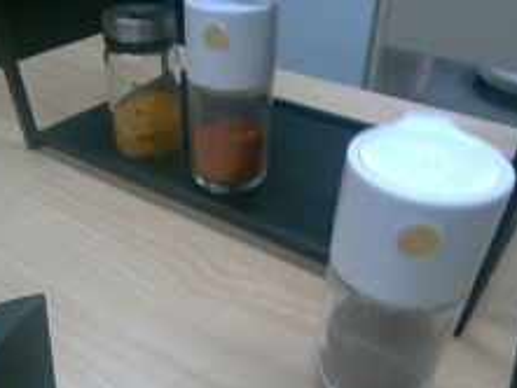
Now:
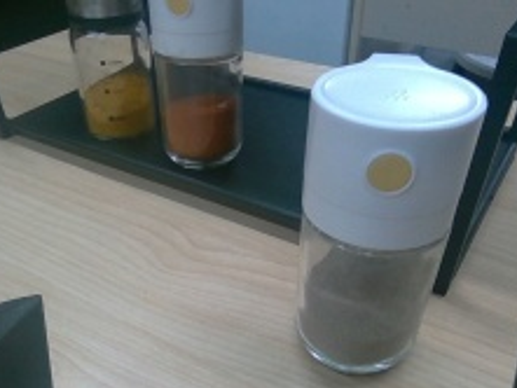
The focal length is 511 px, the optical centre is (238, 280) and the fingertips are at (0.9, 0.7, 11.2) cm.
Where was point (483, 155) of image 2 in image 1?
[507, 217]
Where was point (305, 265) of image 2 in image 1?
[328, 308]
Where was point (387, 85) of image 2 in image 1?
[420, 153]
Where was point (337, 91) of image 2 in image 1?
[372, 157]
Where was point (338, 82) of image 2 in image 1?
[372, 148]
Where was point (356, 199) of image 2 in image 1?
[384, 260]
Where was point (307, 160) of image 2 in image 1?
[338, 216]
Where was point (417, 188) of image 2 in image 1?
[443, 255]
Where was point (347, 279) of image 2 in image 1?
[369, 325]
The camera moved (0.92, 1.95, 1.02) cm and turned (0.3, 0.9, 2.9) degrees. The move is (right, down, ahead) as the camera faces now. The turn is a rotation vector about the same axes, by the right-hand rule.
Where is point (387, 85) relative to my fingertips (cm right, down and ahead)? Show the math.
In image 1: (420, 153)
Lens distortion: small
With the camera's turn undone = (420, 153) rotated by (-0.3, -0.9, -2.9) degrees = (404, 148)
Disparity in y = 148 − 85 = 63 px
Pixels from centre = 148 − 280 = -132 px
Depth = (focal length × move down − pixels from centre × move ahead) / disparity = (511 × 1.95 − (-132) × 1.02) / 63 = (996.45 − (-134.64)) / 63 = 1131.09 / 63 = 18.0 cm
Right of the camera = (x − centre x) × depth / focal length = (387 − 238) × 18.0 / 511 = 5.2 cm
Down from the camera = (y − centre y) × depth / focal length = (85 − 280) × 18.0 / 511 = -6.9 cm
From the fingertips = (right, down, depth) − fingertips = (5.2, -6.9, 18.0) − (0.9, 0.7, 11.2) = (4.3, -7.6, 6.8) cm
Between the fingers? no
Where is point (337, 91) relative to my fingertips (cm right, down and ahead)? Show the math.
In image 1: (372, 157)
Lens distortion: small
With the camera's turn undone = (372, 157) rotated by (-0.3, -0.9, -2.9) degrees = (357, 154)
Disparity in y = 154 − 91 = 63 px
Pixels from centre = 154 − 280 = -126 px
Depth = (focal length × move down − pixels from centre × move ahead) / disparity = (511 × 1.95 − (-126) × 1.02) / 63 = (996.45 − (-128.52)) / 63 = 1124.97 / 63 = 17.9 cm
Right of the camera = (x − centre x) × depth / focal length = (337 − 238) × 17.9 / 511 = 3.5 cm
Down from the camera = (y − centre y) × depth / focal length = (91 − 280) × 17.9 / 511 = -6.6 cm
From the fingertips = (right, down, depth) − fingertips = (3.5, -6.6, 17.9) − (0.9, 0.7, 11.2) = (2.6, -7.3, 6.7) cm
Between the fingers? no
